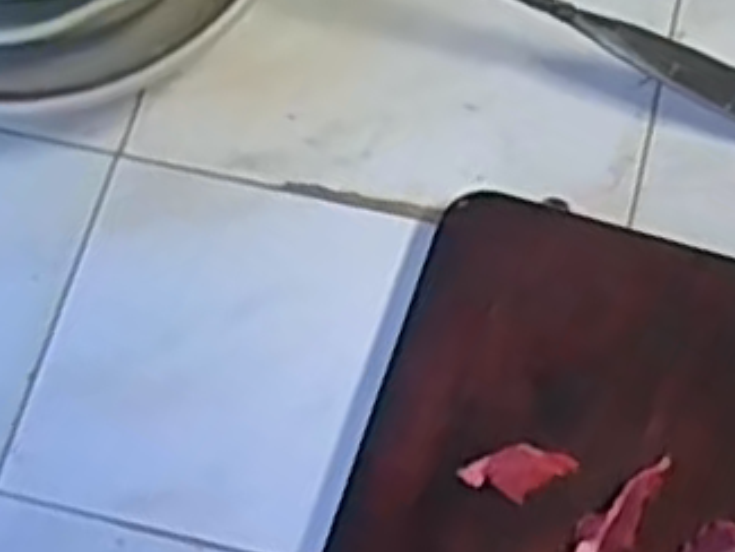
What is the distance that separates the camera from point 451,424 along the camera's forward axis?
0.514 metres

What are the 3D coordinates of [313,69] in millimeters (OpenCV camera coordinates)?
(-24, -93, 599)

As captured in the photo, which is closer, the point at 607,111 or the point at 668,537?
the point at 668,537

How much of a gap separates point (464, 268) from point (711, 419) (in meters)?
0.112

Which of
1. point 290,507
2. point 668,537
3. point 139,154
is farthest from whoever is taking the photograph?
point 139,154

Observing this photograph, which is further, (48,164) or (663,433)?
(48,164)

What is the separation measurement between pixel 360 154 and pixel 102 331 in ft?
0.431

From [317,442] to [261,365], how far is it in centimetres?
4.1

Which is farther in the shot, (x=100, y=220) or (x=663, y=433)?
(x=100, y=220)

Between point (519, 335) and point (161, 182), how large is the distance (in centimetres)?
17.7

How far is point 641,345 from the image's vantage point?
51.3 cm

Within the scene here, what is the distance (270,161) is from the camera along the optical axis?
1.928ft

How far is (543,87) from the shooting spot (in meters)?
0.577

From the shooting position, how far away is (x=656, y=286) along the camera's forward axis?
0.520 meters

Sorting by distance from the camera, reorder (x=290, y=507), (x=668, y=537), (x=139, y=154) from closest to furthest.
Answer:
(x=668, y=537) < (x=290, y=507) < (x=139, y=154)

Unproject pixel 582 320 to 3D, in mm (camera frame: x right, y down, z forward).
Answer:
(84, 17, 520)

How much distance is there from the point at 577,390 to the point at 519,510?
50 millimetres

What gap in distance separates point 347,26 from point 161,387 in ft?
0.585

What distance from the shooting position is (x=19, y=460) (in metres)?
0.565

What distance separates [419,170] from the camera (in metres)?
0.576

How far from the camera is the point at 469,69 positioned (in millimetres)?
585

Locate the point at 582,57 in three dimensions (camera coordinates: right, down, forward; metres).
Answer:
(0.094, -0.096, 0.577)

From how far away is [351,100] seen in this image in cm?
59.0
